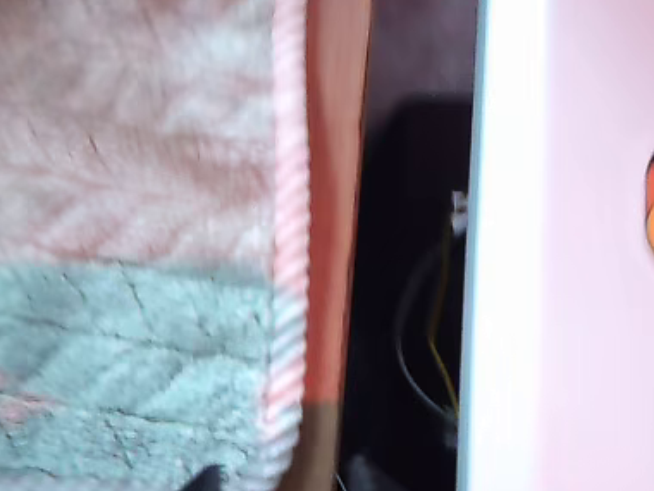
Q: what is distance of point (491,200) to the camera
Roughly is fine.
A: Approx. 23 cm.
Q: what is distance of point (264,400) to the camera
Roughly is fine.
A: Approx. 21 cm.
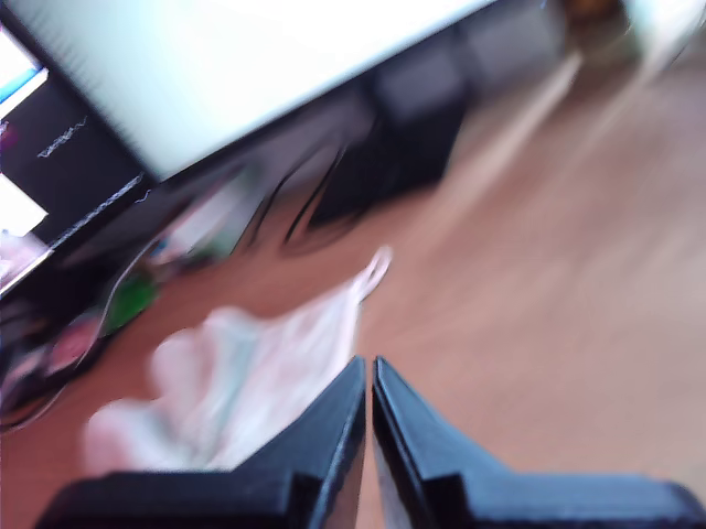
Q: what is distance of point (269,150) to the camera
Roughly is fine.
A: Approx. 72 cm.
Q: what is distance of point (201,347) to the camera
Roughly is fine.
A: Approx. 44 cm.
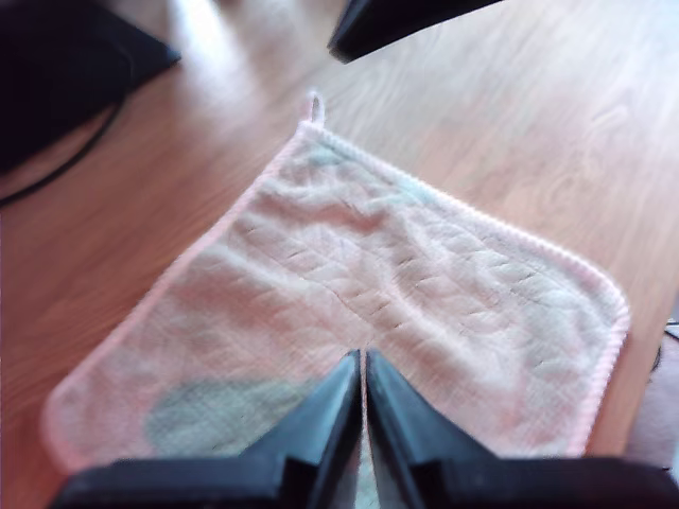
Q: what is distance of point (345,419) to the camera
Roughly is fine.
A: Approx. 10 cm.
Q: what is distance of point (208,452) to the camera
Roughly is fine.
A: Approx. 26 cm.
